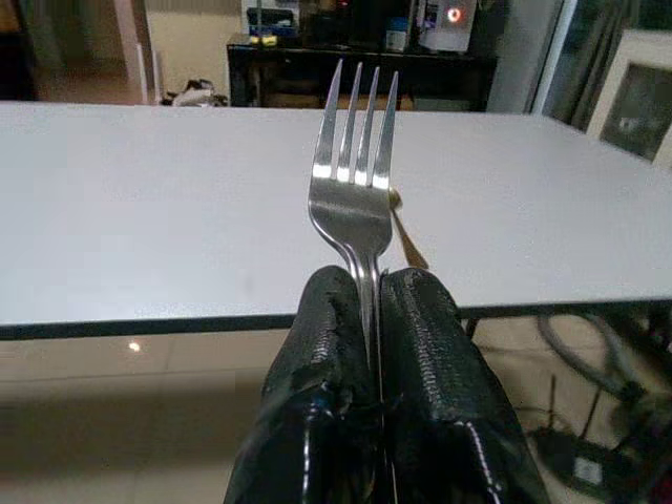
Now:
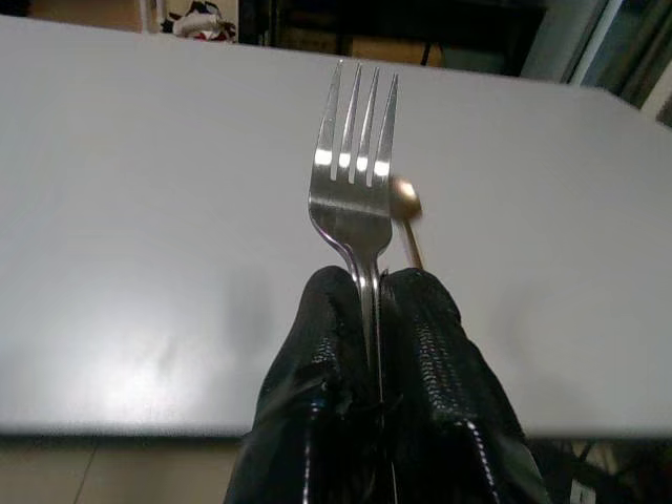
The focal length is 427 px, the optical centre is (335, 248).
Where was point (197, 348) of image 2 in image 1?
[269, 285]
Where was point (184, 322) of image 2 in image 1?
[256, 273]
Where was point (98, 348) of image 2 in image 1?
[204, 288]
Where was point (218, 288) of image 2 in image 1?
[274, 254]
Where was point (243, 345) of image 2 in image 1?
[298, 282]
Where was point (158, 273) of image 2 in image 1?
[231, 249]
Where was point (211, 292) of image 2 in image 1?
[270, 256]
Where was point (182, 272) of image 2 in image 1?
[247, 247]
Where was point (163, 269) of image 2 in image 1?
[233, 246]
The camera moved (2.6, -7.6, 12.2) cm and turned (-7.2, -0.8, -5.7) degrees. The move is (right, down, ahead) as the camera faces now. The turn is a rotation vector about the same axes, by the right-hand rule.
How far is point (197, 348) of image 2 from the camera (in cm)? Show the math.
Same point in image 1: (269, 285)
Lens distortion: small
Without the rotation = (269, 285) rotated by (7.2, 0.8, 5.7) degrees = (275, 225)
Shift in y = 225 - 348 = -123 px
Pixels from centre = 225 - 248 = -23 px
Depth = (focal length · move down - pixels from centre · move ahead) / shift = (427 · (-7.6) - (-23) · 12.2) / (-123) = (-3245.2 - (-280.6)) / (-123) = -2964.6 / (-123) = 24.1 cm
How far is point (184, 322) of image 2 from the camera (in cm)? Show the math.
Same point in image 1: (256, 273)
Lens distortion: small
Without the rotation = (256, 273) rotated by (7.2, 0.8, 5.7) degrees = (263, 212)
Shift in y = 212 - 322 = -110 px
Pixels from centre = 212 - 248 = -36 px
Depth = (focal length · move down - pixels from centre · move ahead) / shift = (427 · (-7.6) - (-36) · 12.2) / (-110) = (-3245.2 - (-439.2)) / (-110) = -2806 / (-110) = 25.5 cm
